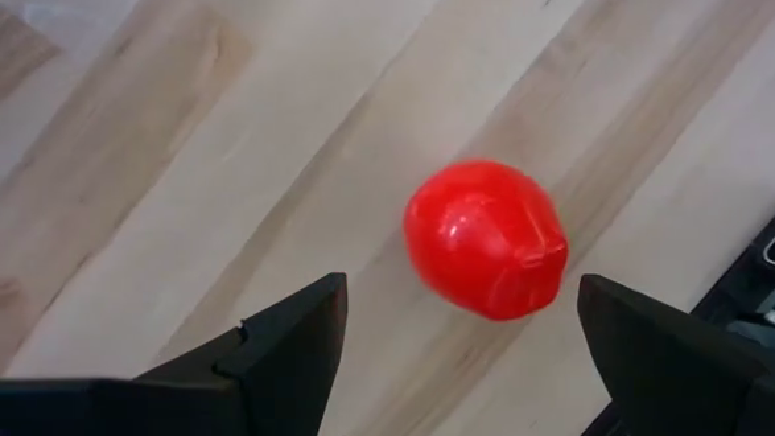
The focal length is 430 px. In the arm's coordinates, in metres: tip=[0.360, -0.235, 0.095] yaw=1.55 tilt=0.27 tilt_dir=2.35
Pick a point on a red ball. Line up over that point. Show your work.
Red ball: pixel (485, 239)
Spot straight below the gripper: (437, 258)
Gap right in the picture: about 0.015 m
Gap up in the picture: about 0.007 m
Picture right, in the arm's axes = (cos(yaw), sin(yaw)) = (cos(1.55), sin(1.55)) = (0.021, 1.000)
Picture up, in the arm's axes = (-sin(yaw), cos(yaw)) = (-1.000, 0.021)
Move = gap right * picture right + gap up * picture up = 0.015 * (0.021, 1.000) + 0.007 * (-1.000, 0.021) = (-0.007, 0.015) m
New position = tip + move = (0.360, -0.235) + (-0.007, 0.015) = (0.353, -0.220) m
Distance to move = sqrt((-0.007)^2 + 0.015^2) = 0.017 m
Lined up already (within 0.02 m)? 0.017 < 0.02, so yes
